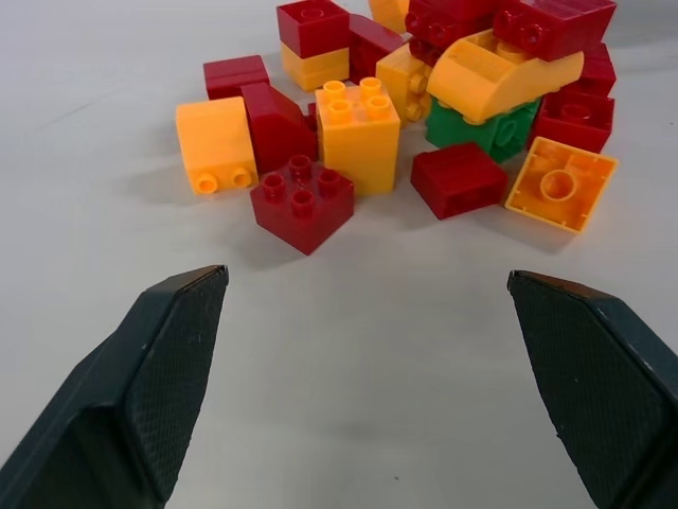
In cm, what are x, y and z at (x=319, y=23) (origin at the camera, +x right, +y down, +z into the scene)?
(-1.1, -12.6, 22.6)

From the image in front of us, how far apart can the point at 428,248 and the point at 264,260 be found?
6.9cm

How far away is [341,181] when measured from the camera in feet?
0.576

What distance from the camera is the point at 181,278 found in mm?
89

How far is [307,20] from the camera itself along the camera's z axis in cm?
22.5

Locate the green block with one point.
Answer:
[483,128]

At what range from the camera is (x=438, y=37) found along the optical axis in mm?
180

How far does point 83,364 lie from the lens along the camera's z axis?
2.52 inches

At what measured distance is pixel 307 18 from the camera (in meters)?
0.226

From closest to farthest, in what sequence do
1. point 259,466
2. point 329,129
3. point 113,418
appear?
1. point 113,418
2. point 259,466
3. point 329,129

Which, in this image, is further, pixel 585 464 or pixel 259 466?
pixel 259 466

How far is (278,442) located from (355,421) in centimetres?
2.4

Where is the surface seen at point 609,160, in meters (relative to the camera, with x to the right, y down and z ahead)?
(0.105, -0.037, 0.160)

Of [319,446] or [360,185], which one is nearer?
[319,446]

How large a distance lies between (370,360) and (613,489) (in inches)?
3.27

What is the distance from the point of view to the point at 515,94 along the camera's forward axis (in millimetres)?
164

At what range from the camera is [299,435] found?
12.7cm

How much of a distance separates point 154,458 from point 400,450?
0.264 feet
